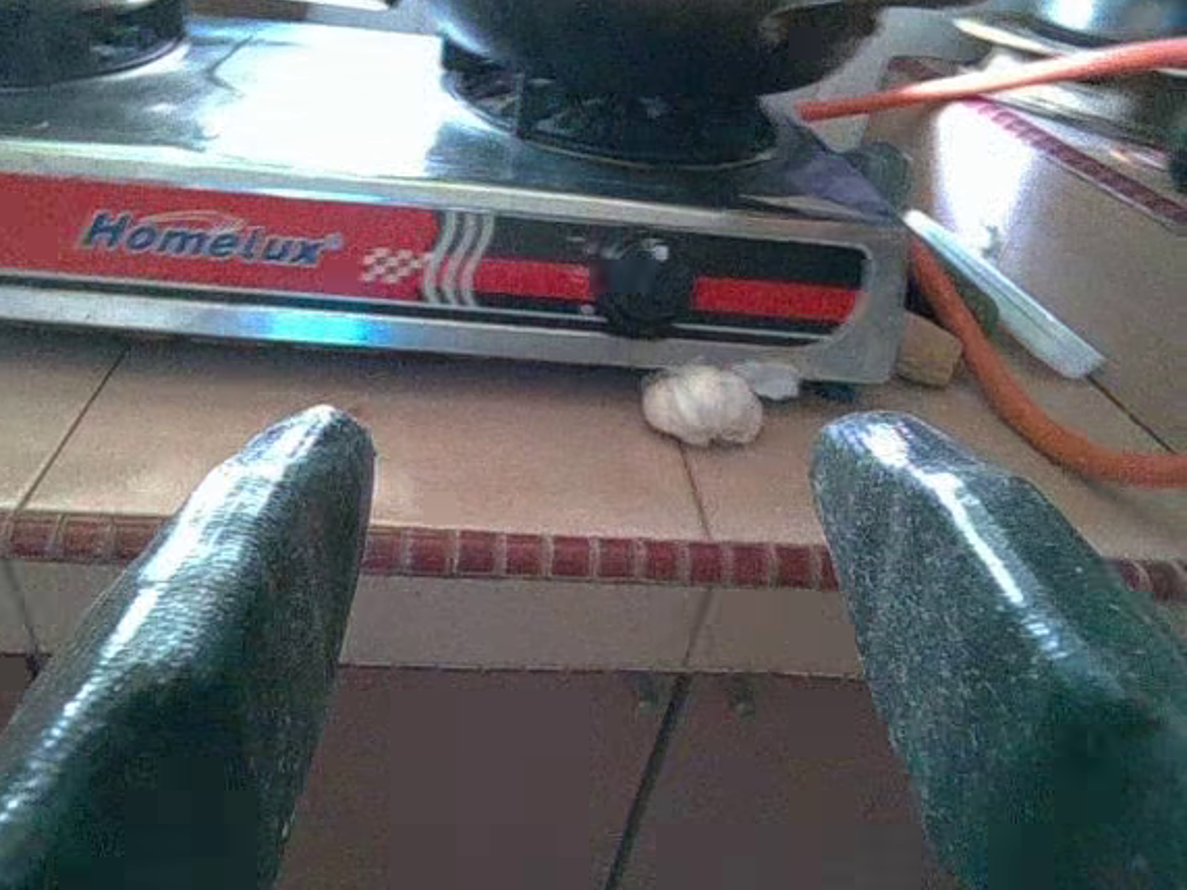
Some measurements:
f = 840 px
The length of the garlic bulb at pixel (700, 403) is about 0.05 m.
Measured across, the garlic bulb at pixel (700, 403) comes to 0.04 m.
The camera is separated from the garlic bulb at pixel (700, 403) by 0.39 m.
